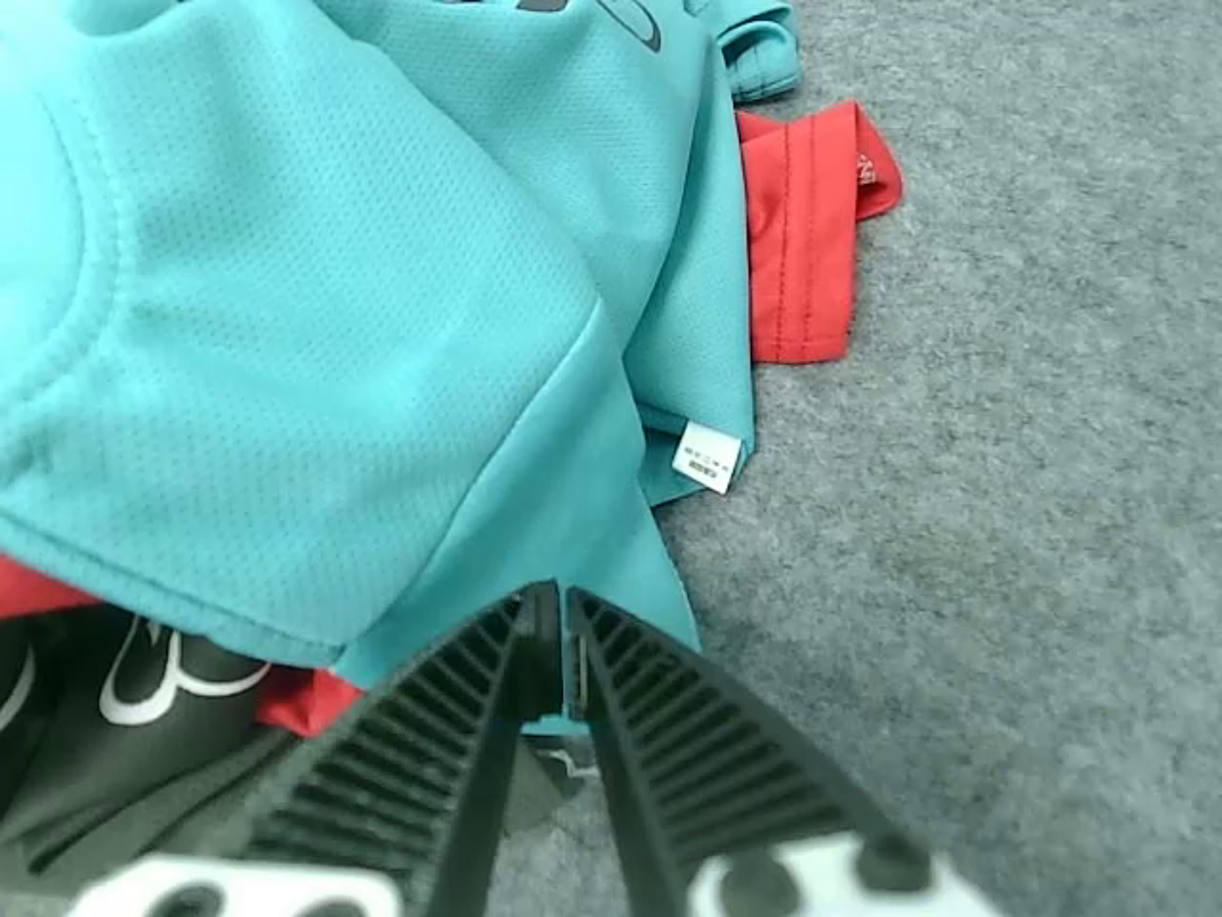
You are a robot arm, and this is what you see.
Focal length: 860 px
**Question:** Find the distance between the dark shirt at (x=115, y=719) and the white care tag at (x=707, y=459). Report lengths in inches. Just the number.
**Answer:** 4.8

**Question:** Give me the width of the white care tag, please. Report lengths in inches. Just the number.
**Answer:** 0.5

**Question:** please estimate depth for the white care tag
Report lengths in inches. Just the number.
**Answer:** 7.6

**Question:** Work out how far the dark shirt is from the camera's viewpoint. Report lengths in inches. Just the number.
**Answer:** 5.5

